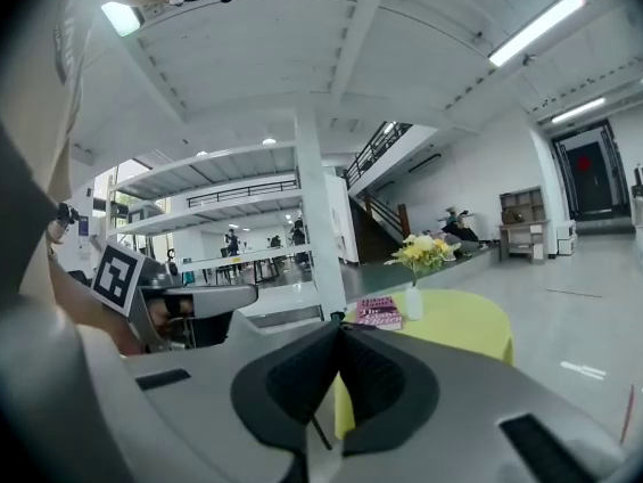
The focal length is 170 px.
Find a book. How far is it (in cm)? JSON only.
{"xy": [379, 312], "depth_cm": 62.4}
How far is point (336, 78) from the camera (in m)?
1.591
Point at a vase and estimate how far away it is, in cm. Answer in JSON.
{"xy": [414, 309], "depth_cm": 55.7}
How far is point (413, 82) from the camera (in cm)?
174.9
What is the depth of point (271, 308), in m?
1.237
